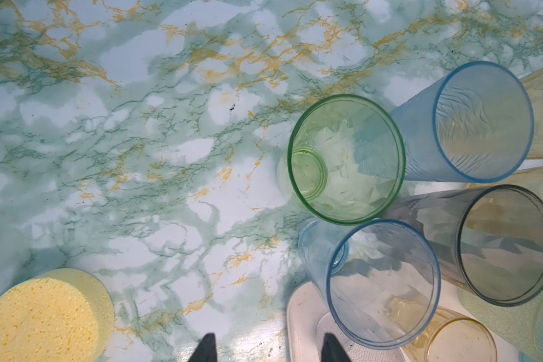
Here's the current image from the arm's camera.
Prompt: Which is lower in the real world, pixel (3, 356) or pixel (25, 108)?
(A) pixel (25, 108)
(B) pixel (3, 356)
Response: A

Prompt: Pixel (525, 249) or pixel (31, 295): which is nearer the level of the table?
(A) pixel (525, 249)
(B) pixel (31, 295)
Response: B

